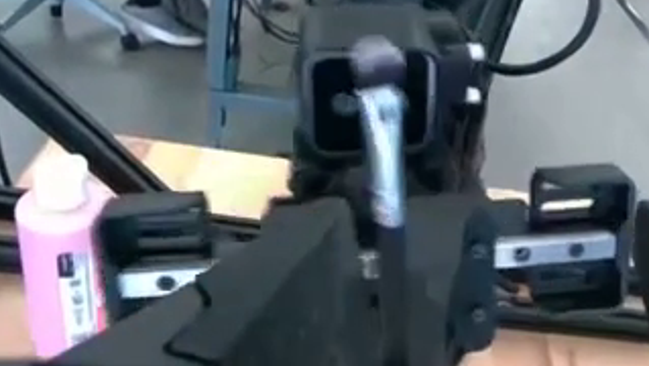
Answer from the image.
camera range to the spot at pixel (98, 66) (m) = 2.33
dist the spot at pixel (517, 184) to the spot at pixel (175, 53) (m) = 1.29
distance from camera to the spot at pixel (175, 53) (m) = 2.44
